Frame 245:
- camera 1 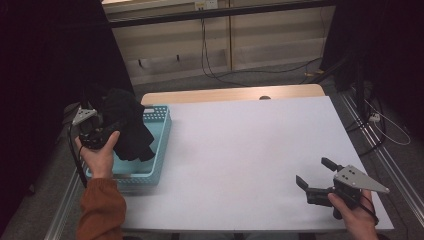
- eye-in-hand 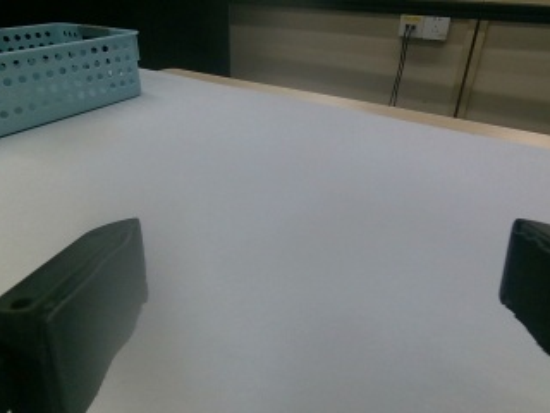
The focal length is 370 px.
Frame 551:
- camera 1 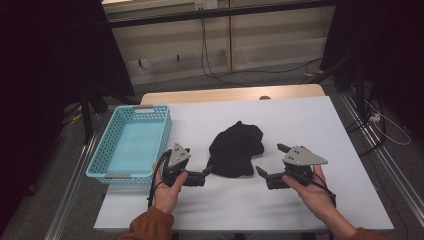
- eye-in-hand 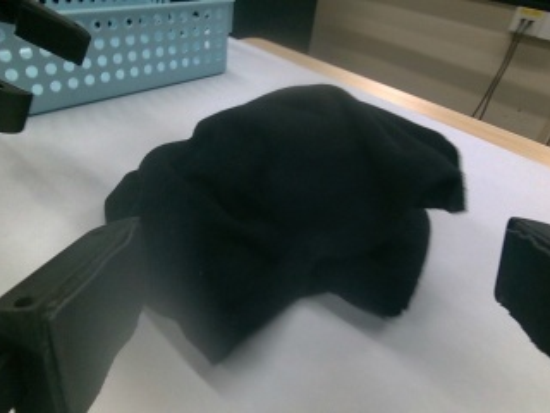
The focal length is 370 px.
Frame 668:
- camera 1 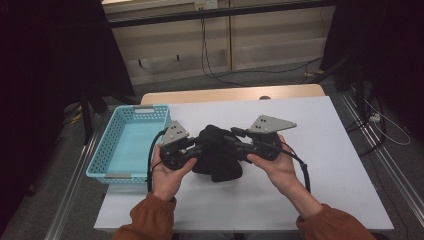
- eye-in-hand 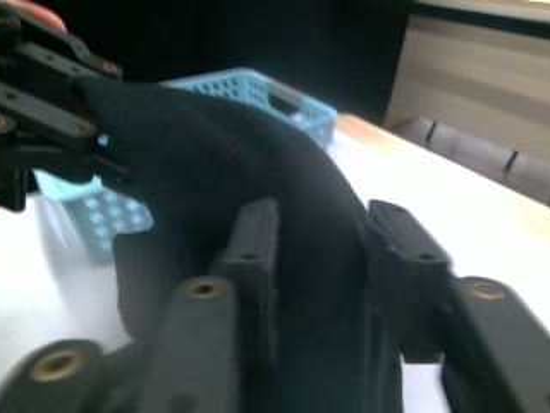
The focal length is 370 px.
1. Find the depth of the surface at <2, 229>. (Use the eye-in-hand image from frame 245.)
275 mm
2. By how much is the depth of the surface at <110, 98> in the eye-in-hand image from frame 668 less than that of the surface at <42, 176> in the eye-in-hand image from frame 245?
209 mm
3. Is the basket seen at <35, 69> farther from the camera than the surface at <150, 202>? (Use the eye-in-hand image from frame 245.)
Yes
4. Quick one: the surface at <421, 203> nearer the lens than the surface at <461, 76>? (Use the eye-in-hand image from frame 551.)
Yes
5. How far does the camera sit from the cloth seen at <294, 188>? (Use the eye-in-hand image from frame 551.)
192 mm
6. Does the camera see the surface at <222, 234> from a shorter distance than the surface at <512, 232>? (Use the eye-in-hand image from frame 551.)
No
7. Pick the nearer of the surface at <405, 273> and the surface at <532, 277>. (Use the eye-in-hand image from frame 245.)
The surface at <532, 277>
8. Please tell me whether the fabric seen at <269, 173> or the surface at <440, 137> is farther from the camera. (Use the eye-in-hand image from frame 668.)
The surface at <440, 137>
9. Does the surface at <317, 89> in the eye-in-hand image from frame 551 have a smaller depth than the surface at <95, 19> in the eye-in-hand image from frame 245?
Yes
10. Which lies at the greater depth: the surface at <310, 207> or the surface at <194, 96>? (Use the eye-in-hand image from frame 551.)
The surface at <194, 96>
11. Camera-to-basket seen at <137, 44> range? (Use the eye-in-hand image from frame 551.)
366 mm
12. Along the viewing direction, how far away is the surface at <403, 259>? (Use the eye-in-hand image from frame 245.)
238 mm
